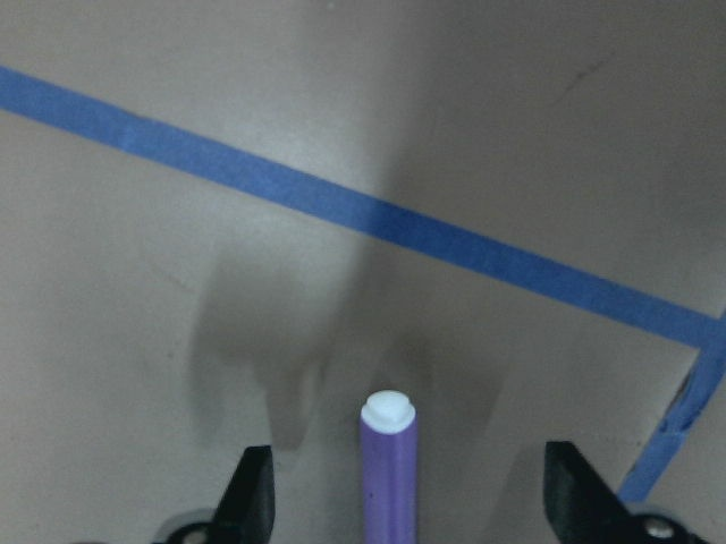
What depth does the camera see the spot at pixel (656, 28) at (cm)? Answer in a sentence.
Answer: The range from the camera to the spot at pixel (656, 28) is 12.5 cm.
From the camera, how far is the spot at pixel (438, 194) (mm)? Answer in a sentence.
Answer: The z-distance from the camera to the spot at pixel (438, 194) is 137 mm.
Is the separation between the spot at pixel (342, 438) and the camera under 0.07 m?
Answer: No
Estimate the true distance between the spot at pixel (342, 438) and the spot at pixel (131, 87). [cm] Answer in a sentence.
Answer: Measured in 3D, the distance from the spot at pixel (342, 438) to the spot at pixel (131, 87) is 11.2 cm.
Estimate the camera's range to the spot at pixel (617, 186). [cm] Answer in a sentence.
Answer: The z-distance from the camera to the spot at pixel (617, 186) is 13.7 cm.
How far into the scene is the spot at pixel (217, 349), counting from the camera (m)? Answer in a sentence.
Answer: Seen from the camera, the spot at pixel (217, 349) lies at a depth of 0.149 m.
